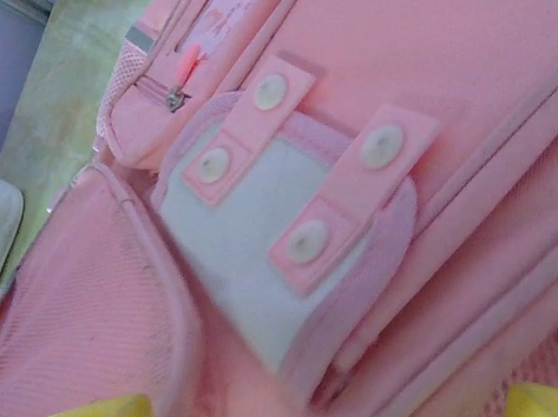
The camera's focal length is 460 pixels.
How far off is the point at 183,411 from whoever took this picture? Round it.
12 centimetres

Compared to the point at 262,302, how much farther from the lens is the point at 267,96? Round it.
3 centimetres

What's the 3D distance the point at 512,60 to the point at 6,146? Round it.
63 centimetres

The point at 122,169 — depth? Round it.
23 centimetres

Say which is nearer to the lens: the point at 161,394 or the point at 6,146.
the point at 161,394

Tell me how far into the scene the point at 512,60 sits, measured from the camera. Round it.
11 centimetres

how far away is the point at 183,411 from the point at 267,96
Round it.
10 centimetres

How far does the point at 161,394 sit from the point at 122,169? Round it.
13 centimetres

